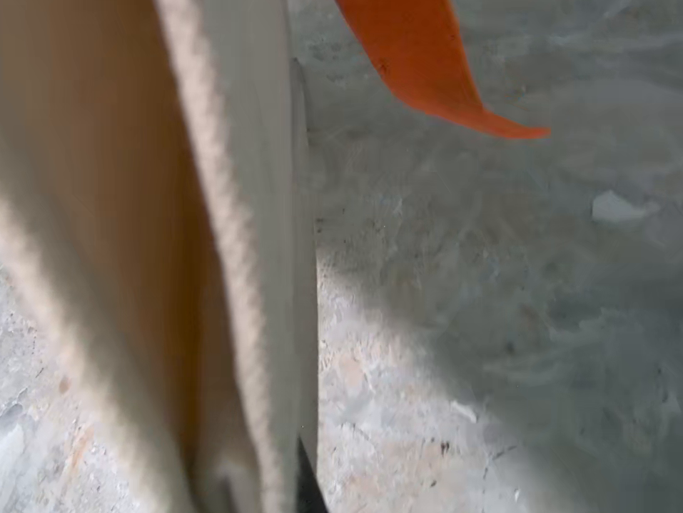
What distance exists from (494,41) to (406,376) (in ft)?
0.664

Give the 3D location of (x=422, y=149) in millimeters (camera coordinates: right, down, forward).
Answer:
(46, -61, 297)

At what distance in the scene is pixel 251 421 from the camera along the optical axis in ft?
0.193

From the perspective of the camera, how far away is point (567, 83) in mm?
292

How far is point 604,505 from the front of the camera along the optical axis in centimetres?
21.5

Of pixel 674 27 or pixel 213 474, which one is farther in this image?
pixel 674 27

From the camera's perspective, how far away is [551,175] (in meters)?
0.272

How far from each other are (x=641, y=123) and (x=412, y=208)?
11.7 cm

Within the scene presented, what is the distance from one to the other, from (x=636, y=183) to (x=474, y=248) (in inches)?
3.05

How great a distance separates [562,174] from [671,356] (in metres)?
0.087

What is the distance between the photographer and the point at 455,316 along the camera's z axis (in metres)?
0.254

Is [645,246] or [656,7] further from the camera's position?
[656,7]

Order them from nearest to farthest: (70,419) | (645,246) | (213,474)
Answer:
1. (213,474)
2. (645,246)
3. (70,419)

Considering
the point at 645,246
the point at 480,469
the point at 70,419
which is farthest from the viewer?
the point at 70,419

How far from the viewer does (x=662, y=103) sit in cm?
27.5

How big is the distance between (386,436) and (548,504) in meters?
0.062

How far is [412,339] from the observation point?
25.4cm

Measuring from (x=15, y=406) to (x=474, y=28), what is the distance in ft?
1.248

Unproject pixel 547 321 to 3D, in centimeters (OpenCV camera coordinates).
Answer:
(8.8, 2.5, 24.5)

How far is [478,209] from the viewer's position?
0.899 feet

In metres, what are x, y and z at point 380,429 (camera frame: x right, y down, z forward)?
(0.015, 0.072, 0.241)

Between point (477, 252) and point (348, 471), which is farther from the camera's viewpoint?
point (477, 252)

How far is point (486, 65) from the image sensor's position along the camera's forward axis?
12.22 inches
